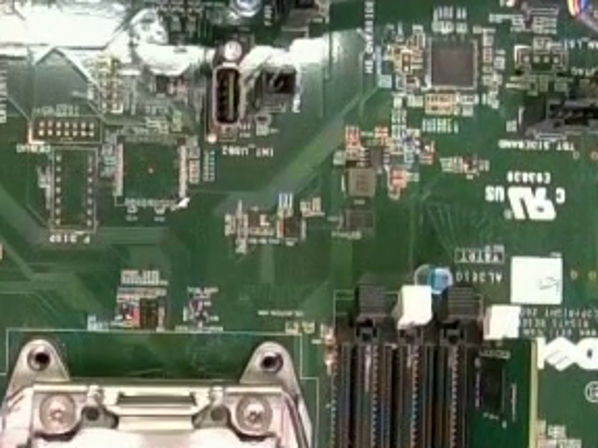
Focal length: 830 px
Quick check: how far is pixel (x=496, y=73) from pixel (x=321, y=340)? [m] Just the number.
0.080
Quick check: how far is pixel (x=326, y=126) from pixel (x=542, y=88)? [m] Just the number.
0.057
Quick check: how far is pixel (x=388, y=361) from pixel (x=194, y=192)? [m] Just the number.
0.062
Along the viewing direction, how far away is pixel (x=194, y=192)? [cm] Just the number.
20.4
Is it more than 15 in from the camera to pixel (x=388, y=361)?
no
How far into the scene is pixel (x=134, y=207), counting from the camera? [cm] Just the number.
20.0
